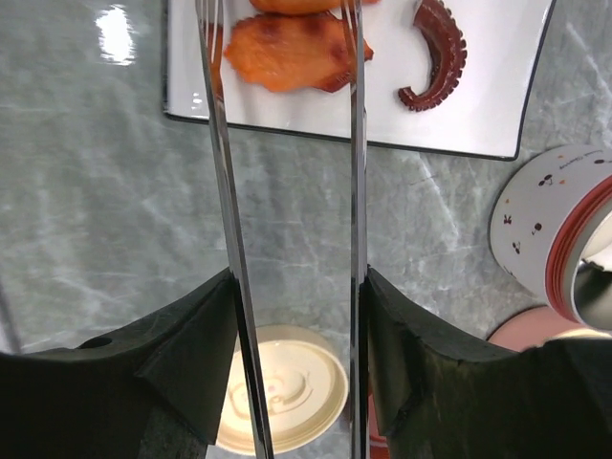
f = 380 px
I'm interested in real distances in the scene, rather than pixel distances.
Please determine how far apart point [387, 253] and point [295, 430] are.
Between point [387, 253] and point [295, 430], the distance is 6.7 in.
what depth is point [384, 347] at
Measured from the camera, point [384, 347] is 3.7 in away.
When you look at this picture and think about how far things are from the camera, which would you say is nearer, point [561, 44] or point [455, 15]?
The nearer to the camera, of point [561, 44] and point [455, 15], is point [455, 15].
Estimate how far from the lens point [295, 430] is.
The camera is separated from point [295, 430] by 12.4 in.
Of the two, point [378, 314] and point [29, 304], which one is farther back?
Of point [378, 314] and point [29, 304], the camera is farther from point [29, 304].
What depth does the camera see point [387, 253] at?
The z-distance from the camera to point [387, 253] is 11.1 in.
